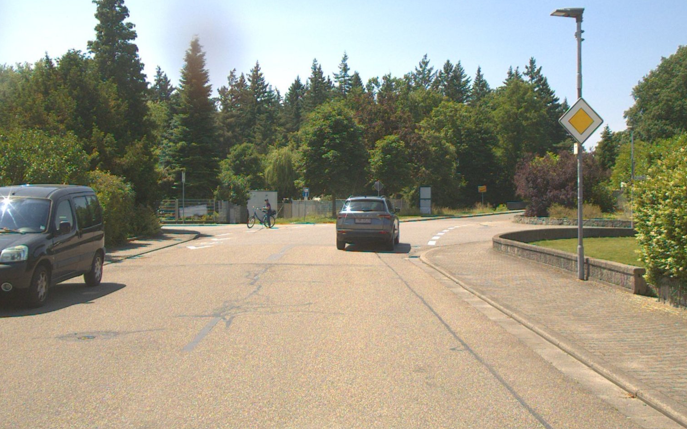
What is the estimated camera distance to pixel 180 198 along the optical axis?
181 ft

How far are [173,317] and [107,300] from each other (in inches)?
92.6

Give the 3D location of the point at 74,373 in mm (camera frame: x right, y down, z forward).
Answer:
(-2412, 1363, 6577)

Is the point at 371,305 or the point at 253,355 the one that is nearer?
the point at 253,355

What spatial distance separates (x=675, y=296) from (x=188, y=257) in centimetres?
1311

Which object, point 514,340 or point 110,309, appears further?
point 110,309

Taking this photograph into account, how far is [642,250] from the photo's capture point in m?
10.6

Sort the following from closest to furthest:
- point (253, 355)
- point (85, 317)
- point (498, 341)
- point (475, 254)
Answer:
point (253, 355) → point (498, 341) → point (85, 317) → point (475, 254)

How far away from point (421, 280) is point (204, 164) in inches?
1811

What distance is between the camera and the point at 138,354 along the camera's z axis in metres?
7.38

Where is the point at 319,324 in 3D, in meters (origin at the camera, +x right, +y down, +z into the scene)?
(-0.30, 1.30, 9.07)

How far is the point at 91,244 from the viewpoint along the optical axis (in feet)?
42.0

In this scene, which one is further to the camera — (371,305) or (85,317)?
(371,305)

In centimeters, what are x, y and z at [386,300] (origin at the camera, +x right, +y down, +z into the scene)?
(66, 127, 1140)

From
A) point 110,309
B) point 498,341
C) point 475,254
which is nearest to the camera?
point 498,341

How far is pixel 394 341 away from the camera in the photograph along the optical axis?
26.4 feet

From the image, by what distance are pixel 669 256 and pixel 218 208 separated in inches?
1826

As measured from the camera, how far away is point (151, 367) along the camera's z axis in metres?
6.79

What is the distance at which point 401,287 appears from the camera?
13.1 meters

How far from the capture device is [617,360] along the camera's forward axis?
699 cm

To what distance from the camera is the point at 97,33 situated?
3524 cm

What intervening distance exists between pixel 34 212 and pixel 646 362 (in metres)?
10.8

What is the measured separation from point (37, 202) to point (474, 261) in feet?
33.2
